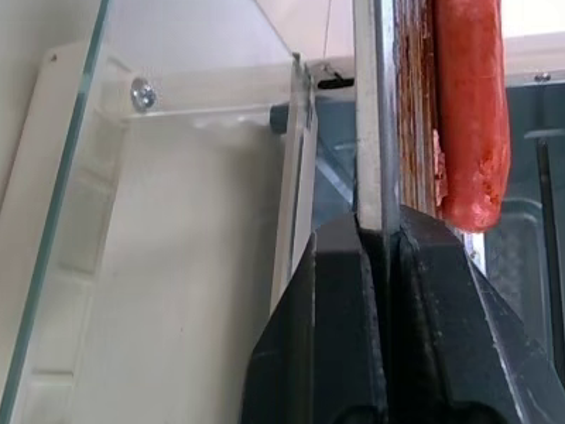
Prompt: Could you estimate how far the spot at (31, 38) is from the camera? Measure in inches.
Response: 6.6

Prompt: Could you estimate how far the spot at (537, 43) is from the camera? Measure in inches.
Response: 9.8

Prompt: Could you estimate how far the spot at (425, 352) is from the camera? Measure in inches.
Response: 2.4

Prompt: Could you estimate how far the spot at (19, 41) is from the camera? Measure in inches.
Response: 6.5

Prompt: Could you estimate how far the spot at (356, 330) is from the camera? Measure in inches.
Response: 2.4

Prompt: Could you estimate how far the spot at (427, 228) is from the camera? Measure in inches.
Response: 3.0

